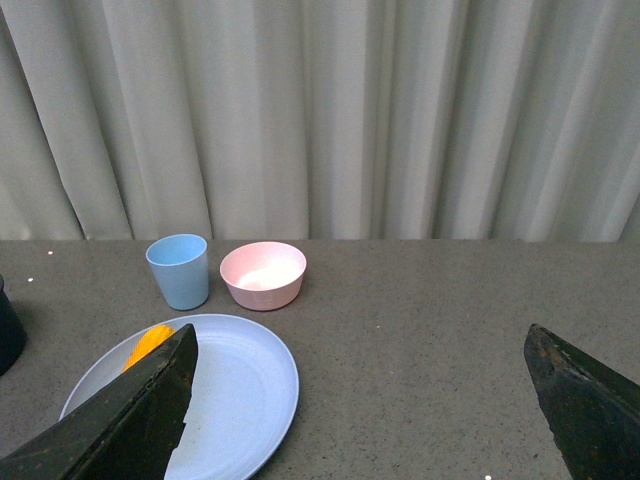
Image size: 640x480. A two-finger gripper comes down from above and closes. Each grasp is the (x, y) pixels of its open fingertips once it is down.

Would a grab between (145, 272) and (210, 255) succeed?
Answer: Yes

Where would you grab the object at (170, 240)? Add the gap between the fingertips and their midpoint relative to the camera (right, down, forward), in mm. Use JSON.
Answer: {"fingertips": [[145, 274], [213, 260]], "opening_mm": 90, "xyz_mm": [-190, 31, 542]}

